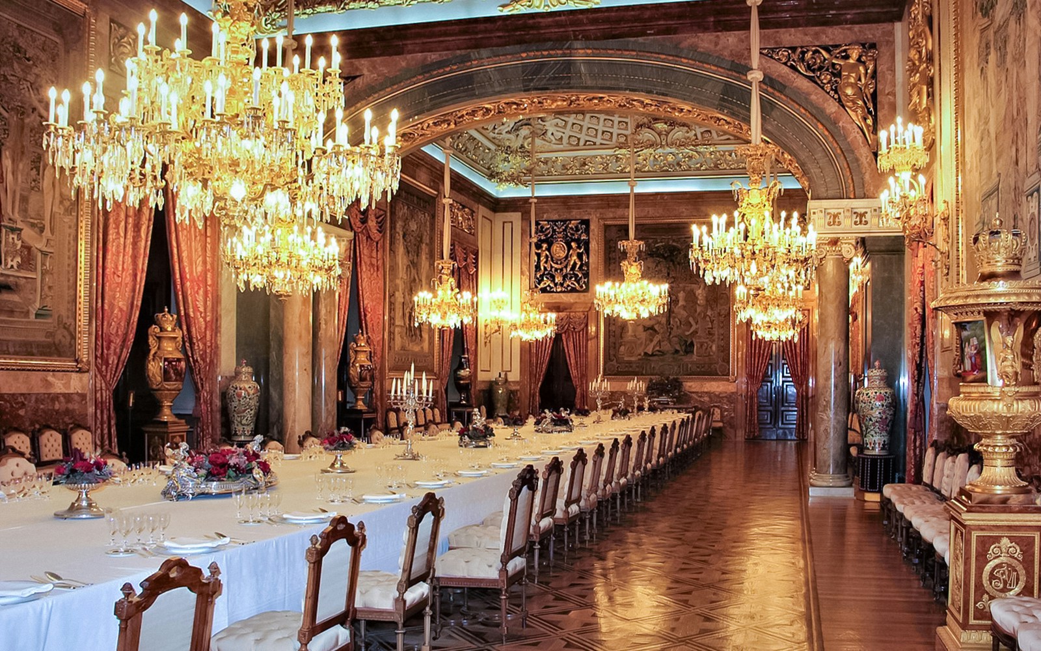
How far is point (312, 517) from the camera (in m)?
4.309
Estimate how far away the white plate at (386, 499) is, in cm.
497.3
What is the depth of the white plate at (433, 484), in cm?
569.5
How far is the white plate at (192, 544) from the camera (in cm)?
360.7
